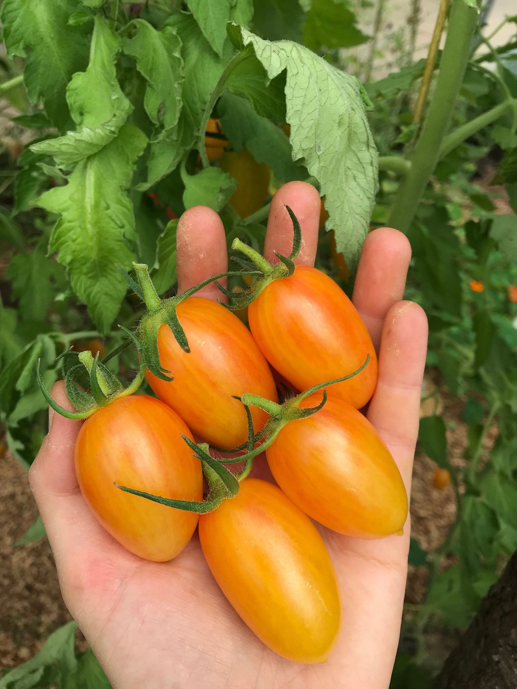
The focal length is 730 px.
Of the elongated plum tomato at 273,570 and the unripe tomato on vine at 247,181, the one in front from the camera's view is the elongated plum tomato.
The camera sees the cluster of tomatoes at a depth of 8.3 inches.
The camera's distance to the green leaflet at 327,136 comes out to 7.8 inches.
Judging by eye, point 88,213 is 8.1 inches from the camera.
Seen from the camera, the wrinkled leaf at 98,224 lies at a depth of 8.1 inches.
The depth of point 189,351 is 7.8 inches.
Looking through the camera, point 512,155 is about 9.5 inches away.
